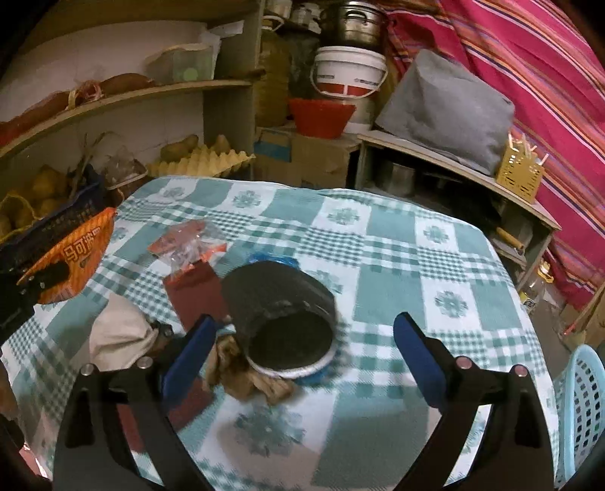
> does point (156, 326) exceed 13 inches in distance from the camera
nope
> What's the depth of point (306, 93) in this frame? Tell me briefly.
Close to 33.3 inches.
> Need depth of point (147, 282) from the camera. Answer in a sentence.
It's 8.6 inches away.
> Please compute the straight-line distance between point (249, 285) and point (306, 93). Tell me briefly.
About 38.7 inches apart.
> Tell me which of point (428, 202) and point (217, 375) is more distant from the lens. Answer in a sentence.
Point (428, 202) sits farther back.
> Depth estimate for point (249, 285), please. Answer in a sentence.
The camera is 5.8 inches from point (249, 285).
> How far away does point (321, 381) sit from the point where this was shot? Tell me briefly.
Estimated at 6.3 inches.
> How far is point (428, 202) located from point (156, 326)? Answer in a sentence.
They're about 34.8 inches apart.
